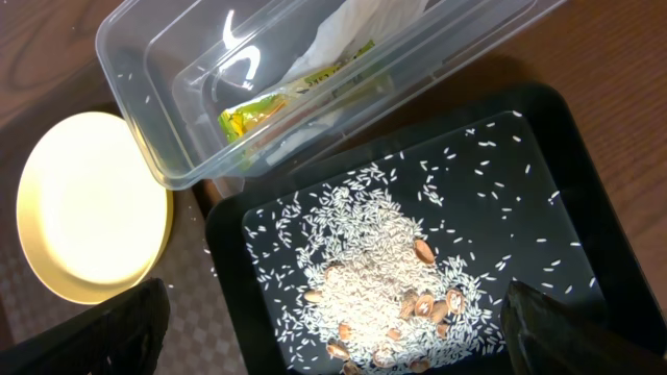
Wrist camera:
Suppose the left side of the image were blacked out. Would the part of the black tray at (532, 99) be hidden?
no
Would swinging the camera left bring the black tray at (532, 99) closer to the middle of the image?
no
